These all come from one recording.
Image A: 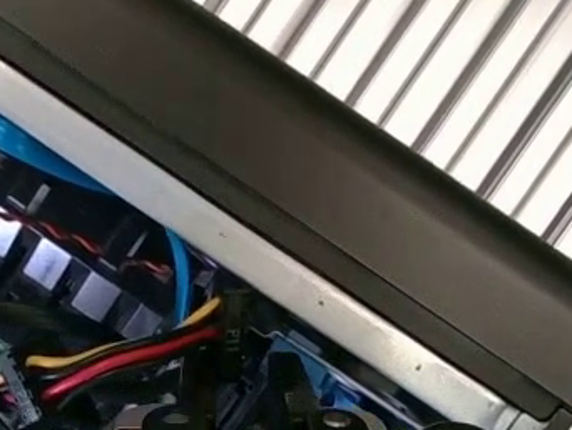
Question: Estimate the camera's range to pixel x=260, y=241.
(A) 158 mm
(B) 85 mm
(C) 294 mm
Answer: (A) 158 mm

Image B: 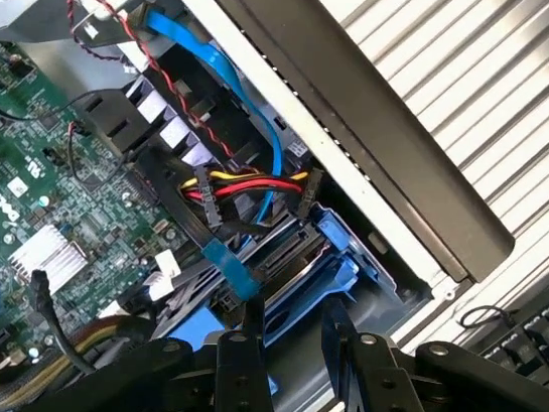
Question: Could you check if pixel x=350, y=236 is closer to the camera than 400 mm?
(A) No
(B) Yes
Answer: (B) Yes

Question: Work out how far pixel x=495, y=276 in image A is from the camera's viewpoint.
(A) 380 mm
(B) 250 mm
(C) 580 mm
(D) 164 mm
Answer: (D) 164 mm

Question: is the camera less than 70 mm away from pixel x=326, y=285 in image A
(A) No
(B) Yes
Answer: (A) No

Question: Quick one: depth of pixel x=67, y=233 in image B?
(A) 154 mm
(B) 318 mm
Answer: (B) 318 mm

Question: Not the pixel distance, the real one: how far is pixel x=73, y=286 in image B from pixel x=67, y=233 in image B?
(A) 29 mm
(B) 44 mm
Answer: (B) 44 mm

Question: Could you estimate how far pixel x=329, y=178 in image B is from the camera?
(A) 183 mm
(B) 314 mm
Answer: (A) 183 mm

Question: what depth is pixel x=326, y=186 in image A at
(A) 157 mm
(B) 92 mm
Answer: (A) 157 mm

